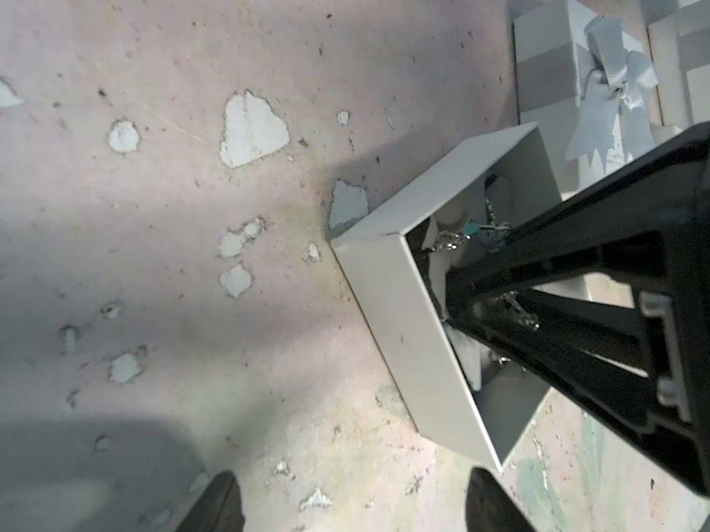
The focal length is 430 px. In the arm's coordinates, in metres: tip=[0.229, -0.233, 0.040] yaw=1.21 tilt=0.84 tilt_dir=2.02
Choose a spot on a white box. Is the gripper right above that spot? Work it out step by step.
White box: at (479, 423)
Where the gripper would land: (293, 441)
Gap right in the image: about 0.042 m
Gap up in the image: about 0.003 m
Image right, in the arm's axes = (cos(yaw), sin(yaw)) = (cos(1.21), sin(1.21)) = (0.353, 0.936)
Image up, in the arm's axes = (-sin(yaw), cos(yaw)) = (-0.936, 0.353)
Move = gap right * image right + gap up * image up = 0.042 * (0.353, 0.936) + 0.003 * (-0.936, 0.353) = (0.012, 0.040) m
New position = tip + move = (0.229, -0.233) + (0.012, 0.040) = (0.241, -0.193) m
Distance to move = sqrt(0.012^2 + 0.040^2) = 0.042 m
Lined up (within 0.02 m)? 0.042 >= 0.02, so no
